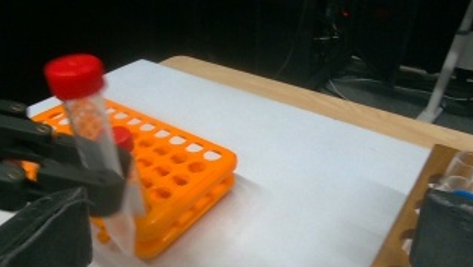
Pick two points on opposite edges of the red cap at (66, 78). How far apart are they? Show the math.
Physical size: about 2.0 cm
Endpoints: (48, 83), (101, 69)
Apparent size = sqrt((101 - 48)^2 + (83 - 69)^2) = 55 px
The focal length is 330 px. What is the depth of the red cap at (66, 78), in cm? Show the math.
Distance from the camera = focal length * physical size / apparent size = 330 * 2.0 / 55 = 12.0 cm
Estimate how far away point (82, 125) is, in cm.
13.6
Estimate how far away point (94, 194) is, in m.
0.15
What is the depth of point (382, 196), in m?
0.32
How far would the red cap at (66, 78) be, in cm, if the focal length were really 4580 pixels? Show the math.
Distance from the camera = focal length * physical size / apparent size = 4580 * 2.0 / 55 = 166.5 cm
